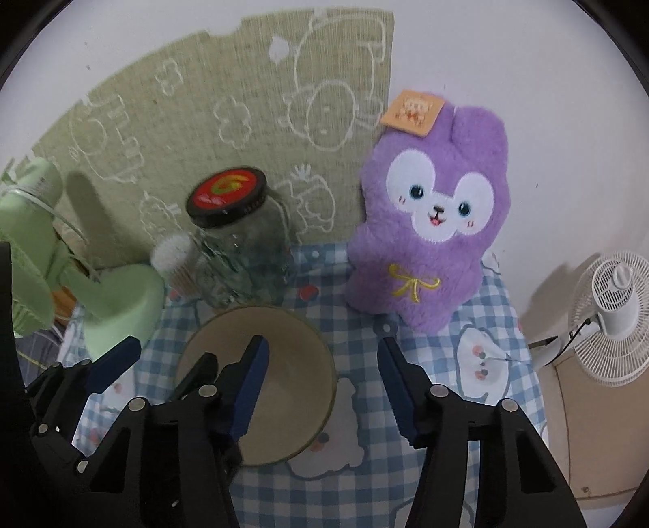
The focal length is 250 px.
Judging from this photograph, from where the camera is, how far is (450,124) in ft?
0.517

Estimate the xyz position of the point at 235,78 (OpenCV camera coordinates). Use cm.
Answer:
(-7.6, -17.5, 15.7)

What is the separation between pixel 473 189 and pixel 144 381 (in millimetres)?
383

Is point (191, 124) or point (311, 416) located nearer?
point (311, 416)

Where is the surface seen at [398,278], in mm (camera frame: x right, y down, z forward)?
(64, -1, 204)

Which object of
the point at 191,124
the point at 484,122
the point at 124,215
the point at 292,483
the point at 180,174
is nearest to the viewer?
the point at 484,122

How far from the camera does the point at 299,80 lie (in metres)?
0.165

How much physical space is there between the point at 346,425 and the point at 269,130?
28.1 centimetres

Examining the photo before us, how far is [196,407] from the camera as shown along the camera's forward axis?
0.065 m

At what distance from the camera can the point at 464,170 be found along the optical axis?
0.512 feet

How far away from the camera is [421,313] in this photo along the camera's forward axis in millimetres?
217

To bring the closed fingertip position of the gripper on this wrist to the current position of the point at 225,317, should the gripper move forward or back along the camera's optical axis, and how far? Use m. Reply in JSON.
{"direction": "forward", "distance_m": 0.068}

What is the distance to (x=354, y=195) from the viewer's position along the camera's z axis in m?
0.266

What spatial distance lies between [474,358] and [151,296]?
0.398 meters

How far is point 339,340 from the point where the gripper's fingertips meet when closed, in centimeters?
12.2

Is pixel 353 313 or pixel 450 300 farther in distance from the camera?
pixel 353 313

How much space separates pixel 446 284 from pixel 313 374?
0.130 meters

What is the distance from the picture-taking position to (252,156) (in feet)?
0.736

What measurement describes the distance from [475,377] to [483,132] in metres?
0.229

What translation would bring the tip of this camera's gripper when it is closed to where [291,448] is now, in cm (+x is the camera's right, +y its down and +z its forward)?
(-2.2, 7.3, 0.5)

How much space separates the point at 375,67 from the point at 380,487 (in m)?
0.362

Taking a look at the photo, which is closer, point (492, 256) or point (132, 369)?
point (132, 369)

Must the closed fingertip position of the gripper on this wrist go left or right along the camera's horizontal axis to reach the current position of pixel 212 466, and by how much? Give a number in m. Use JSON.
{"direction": "left", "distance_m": 0.029}

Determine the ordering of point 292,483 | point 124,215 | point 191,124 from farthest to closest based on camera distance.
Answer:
point 124,215 → point 191,124 → point 292,483

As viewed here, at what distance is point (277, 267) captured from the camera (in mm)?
240

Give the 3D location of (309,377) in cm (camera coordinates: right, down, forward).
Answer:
(-1.0, 7.4, 17.6)

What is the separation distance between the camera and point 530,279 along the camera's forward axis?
399 millimetres
